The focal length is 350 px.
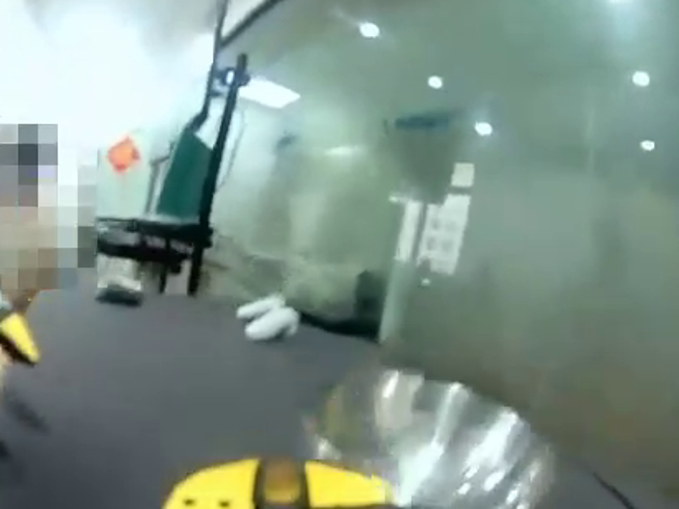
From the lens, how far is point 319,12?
122.0 cm

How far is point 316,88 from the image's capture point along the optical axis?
117.2 centimetres

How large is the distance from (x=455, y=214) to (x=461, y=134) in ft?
0.586

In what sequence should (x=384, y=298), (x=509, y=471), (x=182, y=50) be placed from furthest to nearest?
1. (x=182, y=50)
2. (x=384, y=298)
3. (x=509, y=471)

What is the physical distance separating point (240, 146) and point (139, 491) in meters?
1.654

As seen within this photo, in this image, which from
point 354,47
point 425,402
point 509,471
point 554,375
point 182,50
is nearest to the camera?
point 509,471

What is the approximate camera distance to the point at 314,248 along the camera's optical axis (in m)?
1.069

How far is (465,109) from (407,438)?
680 mm

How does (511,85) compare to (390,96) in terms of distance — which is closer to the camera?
(511,85)

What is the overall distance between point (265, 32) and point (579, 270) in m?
1.888

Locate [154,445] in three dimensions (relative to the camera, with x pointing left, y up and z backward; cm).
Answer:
(15.6, -16.3, -23.4)

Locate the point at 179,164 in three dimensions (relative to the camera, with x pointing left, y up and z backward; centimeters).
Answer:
(42.3, 25.9, -85.4)

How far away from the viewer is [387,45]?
89.7cm

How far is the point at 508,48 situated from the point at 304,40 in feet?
3.141

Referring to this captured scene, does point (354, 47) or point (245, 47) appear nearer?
point (354, 47)

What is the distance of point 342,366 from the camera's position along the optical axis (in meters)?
0.567

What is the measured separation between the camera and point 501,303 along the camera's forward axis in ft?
1.957

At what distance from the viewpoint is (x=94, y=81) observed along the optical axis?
2.178 m

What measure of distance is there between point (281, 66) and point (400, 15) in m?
0.725

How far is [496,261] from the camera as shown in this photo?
0.618 m

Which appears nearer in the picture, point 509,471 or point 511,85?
point 509,471

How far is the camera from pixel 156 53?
2377 millimetres

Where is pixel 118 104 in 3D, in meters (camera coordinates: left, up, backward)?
(1.814, 1.385, -2.359)
